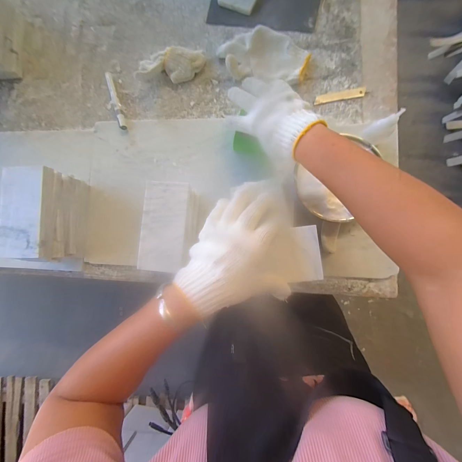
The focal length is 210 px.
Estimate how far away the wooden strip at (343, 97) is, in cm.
41.9
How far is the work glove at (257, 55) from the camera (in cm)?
42.4
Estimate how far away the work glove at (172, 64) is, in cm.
43.8
